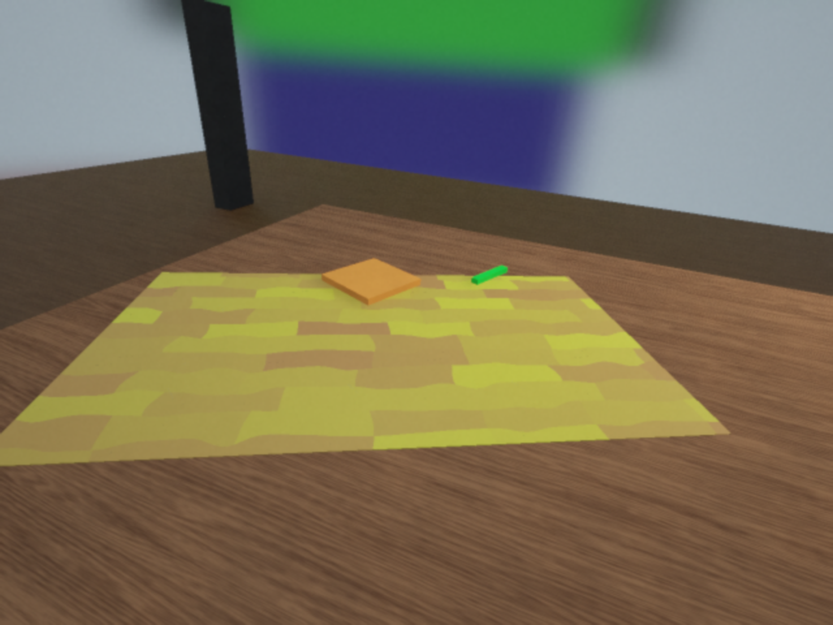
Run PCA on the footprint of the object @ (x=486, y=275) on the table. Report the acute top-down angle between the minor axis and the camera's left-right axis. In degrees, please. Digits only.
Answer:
43
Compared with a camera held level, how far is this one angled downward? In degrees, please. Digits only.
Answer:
29
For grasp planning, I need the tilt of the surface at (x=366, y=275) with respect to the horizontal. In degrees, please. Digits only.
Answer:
0
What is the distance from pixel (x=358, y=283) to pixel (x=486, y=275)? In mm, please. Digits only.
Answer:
188
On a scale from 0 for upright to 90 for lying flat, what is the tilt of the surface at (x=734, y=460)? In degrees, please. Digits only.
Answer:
90
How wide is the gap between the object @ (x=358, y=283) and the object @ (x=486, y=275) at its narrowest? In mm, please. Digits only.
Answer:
76
